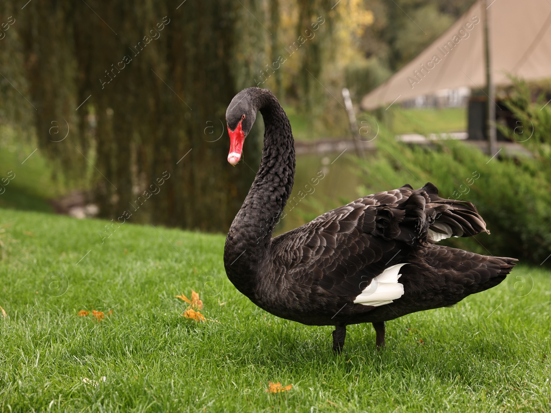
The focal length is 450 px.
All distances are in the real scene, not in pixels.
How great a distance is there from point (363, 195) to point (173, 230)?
8.84ft

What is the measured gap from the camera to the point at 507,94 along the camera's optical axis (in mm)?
6779

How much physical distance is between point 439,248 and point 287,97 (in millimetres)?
23788

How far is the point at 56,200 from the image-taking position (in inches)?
513

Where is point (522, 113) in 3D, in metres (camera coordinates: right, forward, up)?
(2.78, 5.02, 1.04)

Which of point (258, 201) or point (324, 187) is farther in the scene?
point (324, 187)

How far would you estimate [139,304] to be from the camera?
2985mm

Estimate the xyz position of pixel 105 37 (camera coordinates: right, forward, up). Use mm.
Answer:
(-2627, 7065, 2612)

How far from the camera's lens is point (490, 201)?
5610mm

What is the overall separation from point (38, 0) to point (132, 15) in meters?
1.43

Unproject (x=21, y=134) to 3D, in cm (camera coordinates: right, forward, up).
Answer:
(-350, 636, 100)

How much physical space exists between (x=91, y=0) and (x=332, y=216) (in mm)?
6543

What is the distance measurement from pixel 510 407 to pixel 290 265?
1.13 m

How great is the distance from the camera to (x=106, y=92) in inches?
293

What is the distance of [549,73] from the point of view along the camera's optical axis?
29.4ft

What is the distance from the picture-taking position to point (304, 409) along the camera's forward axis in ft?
6.12

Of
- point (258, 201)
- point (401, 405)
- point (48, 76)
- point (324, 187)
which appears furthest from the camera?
point (324, 187)

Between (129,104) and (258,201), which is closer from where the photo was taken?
(258,201)

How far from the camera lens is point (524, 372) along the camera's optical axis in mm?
2170

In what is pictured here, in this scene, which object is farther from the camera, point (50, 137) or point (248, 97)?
point (50, 137)

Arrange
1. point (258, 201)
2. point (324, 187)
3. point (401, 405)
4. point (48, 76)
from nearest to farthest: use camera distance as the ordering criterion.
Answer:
point (401, 405), point (258, 201), point (48, 76), point (324, 187)

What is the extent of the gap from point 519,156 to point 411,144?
1.97m

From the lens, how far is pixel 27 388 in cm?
195
